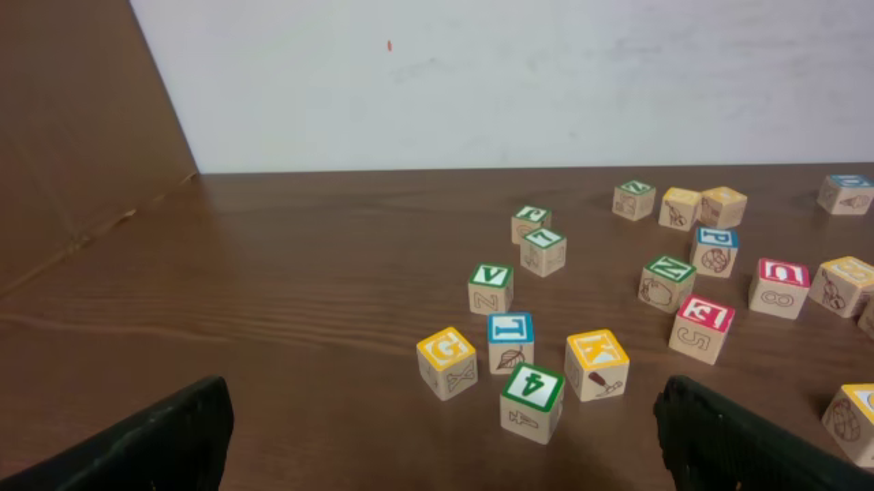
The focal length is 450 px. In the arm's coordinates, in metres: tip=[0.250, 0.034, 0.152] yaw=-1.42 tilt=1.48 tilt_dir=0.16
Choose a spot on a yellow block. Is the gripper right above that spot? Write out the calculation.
Yellow block: at (598, 352)
Where the gripper would land: below the picture
Gap right in the picture ≈ 0.088 m
Gap up in the picture ≈ 0.136 m
Picture right, in the arm's axes = (cos(yaw), sin(yaw)) = (cos(-1.42), sin(-1.42)) = (0.150, -0.989)
Picture up, in the arm's axes = (-sin(yaw), cos(yaw)) = (0.989, 0.150)
Move = gap right · picture right + gap up · picture up = 0.088 · (0.150, -0.989) + 0.136 · (0.989, 0.150) = (0.148, -0.067) m
New position = tip + move = (0.250, 0.034) + (0.148, -0.067) = (0.398, -0.033) m
Length of the move = √(0.148² + (-0.067)²) = 0.162 m
Lined up (within 0.02 m)? 0.162 ≥ 0.02, so no
